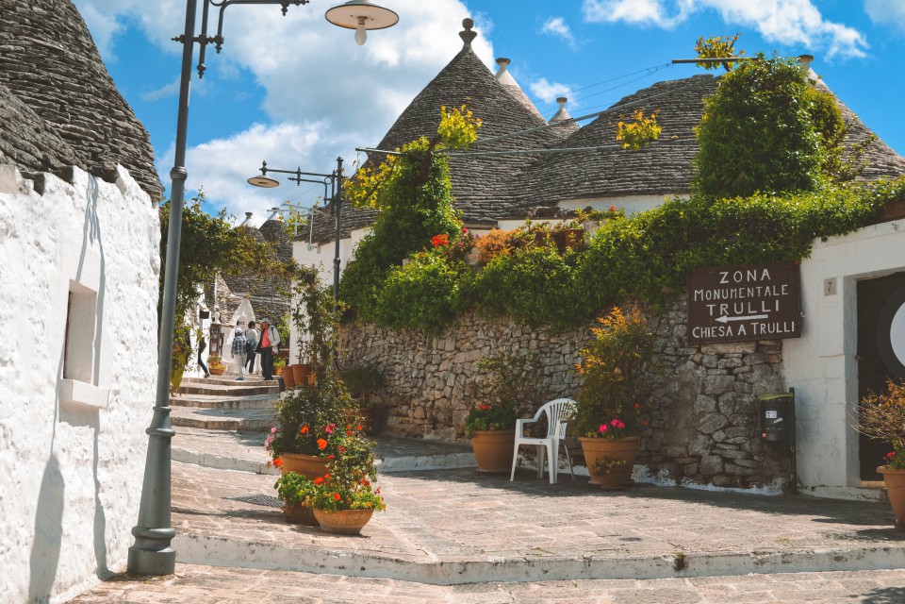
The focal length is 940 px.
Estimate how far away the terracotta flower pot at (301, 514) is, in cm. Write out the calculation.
Endpoints: (284, 501), (317, 524)
True size ≈ 34.7 cm
Apparent size = sqrt((317 - 284)^2 + (524 - 501)^2) = 40 px
Distance = focal length * true size / apparent size = 940 * 34.7 / 40 = 815.5 cm
